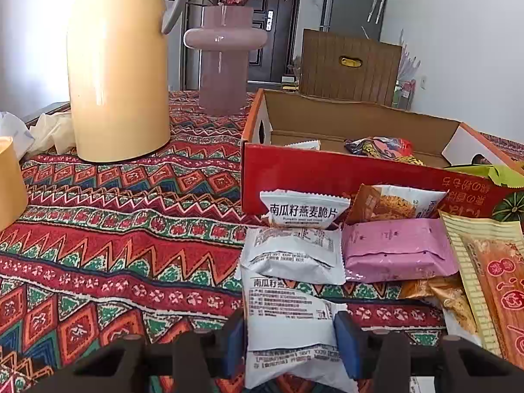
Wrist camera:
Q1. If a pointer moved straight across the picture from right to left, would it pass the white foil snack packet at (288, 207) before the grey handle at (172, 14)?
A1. yes

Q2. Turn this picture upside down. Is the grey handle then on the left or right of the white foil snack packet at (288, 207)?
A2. right

